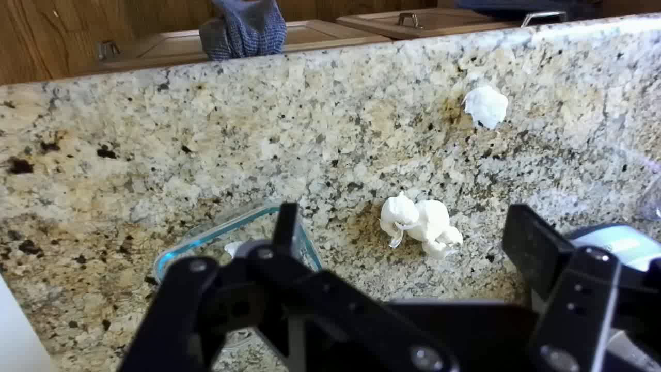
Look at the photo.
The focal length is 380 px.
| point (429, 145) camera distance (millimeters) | 483 |
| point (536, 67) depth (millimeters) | 471 |
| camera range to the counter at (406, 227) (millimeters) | 476 |
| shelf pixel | no shelf in this image |
